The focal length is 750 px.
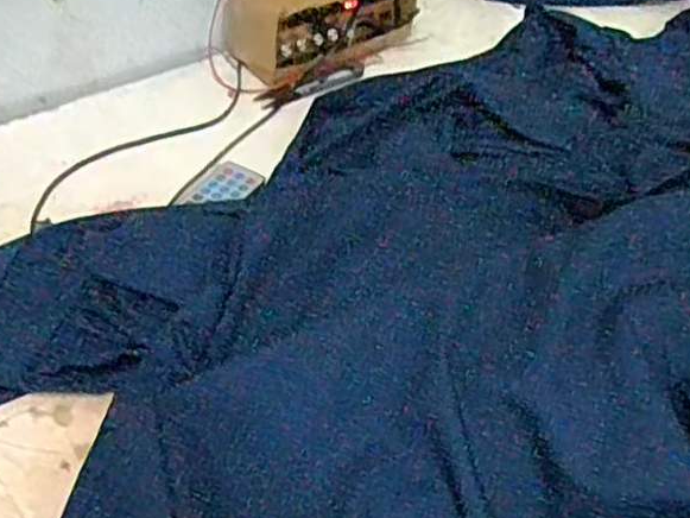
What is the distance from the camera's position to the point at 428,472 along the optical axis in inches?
16.28

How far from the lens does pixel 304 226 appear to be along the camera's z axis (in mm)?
513

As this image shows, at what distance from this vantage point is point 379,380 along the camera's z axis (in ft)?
1.45

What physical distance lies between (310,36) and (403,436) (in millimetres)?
430

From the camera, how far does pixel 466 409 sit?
0.43 meters

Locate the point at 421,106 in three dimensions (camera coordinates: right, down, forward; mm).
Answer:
(68, -135, 678)

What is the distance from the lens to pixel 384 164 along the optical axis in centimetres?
60.3

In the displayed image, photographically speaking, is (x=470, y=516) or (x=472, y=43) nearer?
(x=470, y=516)

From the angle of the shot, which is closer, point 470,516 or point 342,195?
point 470,516

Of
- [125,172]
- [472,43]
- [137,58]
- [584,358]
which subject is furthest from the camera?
[472,43]

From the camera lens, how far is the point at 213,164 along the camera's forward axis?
0.64 metres

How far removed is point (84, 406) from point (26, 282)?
0.337 feet

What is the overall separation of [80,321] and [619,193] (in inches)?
15.37

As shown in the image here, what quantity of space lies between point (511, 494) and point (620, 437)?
0.07 metres

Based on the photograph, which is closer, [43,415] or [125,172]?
[43,415]

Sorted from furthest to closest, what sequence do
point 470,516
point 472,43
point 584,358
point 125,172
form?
point 472,43
point 125,172
point 584,358
point 470,516

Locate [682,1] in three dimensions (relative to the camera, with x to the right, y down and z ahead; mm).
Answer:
(383, -290, 863)

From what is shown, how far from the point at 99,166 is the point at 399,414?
34.3 centimetres

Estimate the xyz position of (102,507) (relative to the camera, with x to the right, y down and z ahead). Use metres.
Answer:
(-0.127, 0.131, 0.392)

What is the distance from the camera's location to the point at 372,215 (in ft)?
1.75

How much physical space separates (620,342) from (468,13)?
0.50m

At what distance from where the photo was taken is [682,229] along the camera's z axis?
0.51 m

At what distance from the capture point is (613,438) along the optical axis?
1.389 feet
